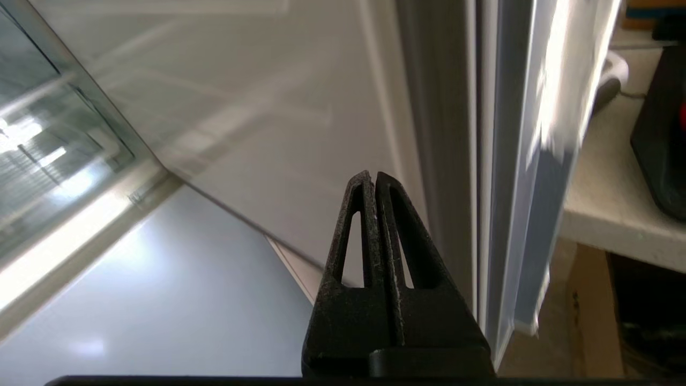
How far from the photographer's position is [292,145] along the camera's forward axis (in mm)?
247

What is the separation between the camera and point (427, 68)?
140 millimetres

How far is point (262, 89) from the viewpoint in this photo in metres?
0.224

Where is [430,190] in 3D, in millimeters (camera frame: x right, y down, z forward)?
(46, -1, 187)

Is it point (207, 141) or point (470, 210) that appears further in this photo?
point (207, 141)

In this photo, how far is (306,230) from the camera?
0.346 m

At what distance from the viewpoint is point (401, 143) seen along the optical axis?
0.577ft

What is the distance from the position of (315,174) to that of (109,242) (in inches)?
19.38

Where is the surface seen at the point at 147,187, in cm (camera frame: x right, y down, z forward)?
(-34.6, -1.0, 60.7)

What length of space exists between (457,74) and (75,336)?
68.1 cm

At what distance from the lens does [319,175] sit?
0.822ft

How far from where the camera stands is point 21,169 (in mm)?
482

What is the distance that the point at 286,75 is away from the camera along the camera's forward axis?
0.199 metres

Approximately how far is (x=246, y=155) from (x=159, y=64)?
0.368 feet

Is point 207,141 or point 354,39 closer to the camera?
point 354,39

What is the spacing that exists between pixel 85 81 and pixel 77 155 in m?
0.114
